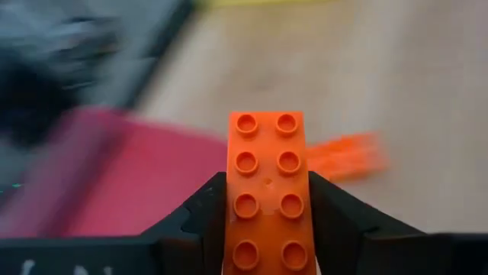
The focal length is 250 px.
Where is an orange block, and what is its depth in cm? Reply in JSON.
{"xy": [348, 157], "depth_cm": 19.6}
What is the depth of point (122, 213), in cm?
28.6
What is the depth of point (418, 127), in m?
0.203
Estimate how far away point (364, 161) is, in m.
0.190
